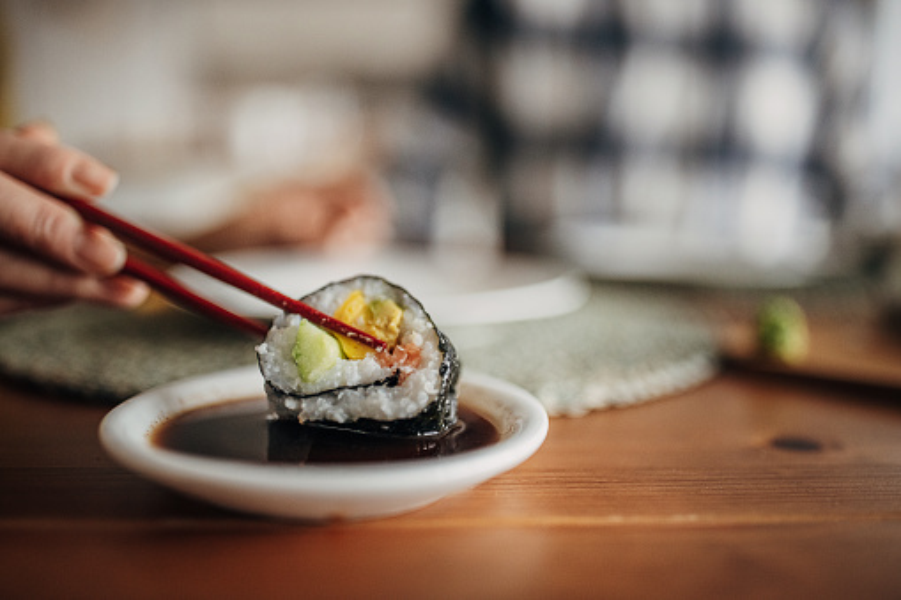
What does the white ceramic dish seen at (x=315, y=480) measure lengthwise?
8.3 cm
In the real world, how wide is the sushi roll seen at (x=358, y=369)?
4.6 cm
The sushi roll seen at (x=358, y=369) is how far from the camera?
23.2 cm
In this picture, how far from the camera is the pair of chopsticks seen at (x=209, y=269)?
24.6 cm
